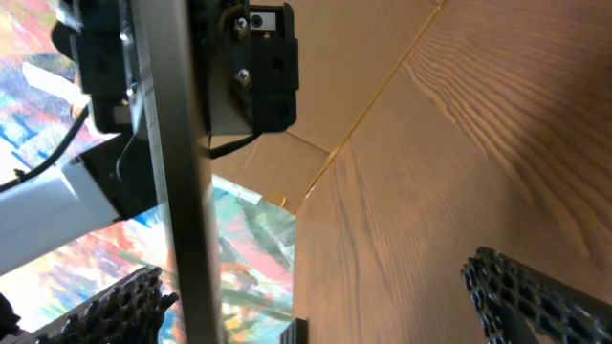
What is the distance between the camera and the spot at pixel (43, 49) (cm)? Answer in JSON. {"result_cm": 70.6}
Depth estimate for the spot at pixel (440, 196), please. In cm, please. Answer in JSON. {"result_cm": 36.2}
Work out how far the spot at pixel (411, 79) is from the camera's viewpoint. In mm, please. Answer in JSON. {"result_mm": 557}
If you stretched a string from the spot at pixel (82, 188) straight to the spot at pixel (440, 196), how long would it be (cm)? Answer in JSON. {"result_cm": 34.7}
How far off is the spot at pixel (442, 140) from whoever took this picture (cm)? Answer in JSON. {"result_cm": 40.3}
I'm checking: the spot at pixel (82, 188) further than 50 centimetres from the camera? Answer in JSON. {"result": false}
